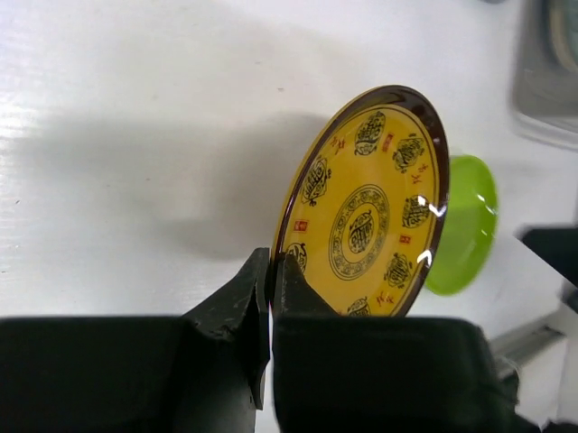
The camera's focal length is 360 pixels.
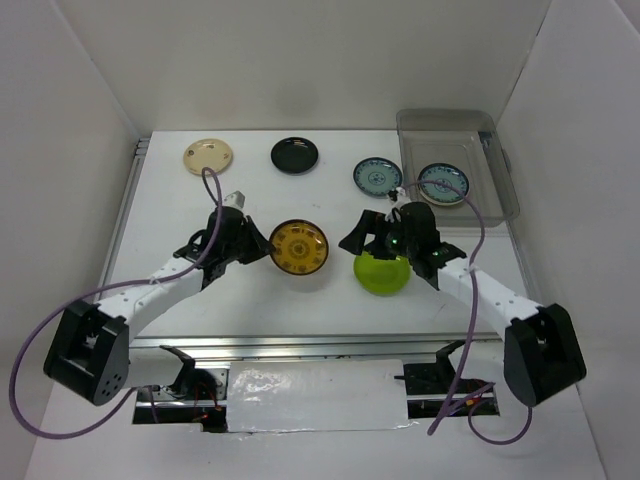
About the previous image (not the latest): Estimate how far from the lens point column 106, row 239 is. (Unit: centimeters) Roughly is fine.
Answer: About 20 cm from the camera.
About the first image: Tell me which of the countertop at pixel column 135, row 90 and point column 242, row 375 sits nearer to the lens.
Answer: Point column 242, row 375 is nearer.
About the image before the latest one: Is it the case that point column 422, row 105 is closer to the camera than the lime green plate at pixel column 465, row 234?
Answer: yes
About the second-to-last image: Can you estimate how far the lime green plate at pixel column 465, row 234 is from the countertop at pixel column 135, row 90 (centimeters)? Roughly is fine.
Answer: About 36 cm, straight-line.
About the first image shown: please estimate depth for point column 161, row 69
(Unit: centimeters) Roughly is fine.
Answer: Somewhere near 20 cm.
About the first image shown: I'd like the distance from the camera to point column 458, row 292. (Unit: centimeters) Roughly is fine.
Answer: It's roughly 42 cm from the lens.
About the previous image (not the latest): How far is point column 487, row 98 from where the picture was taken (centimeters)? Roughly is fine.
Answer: Close to 40 cm.
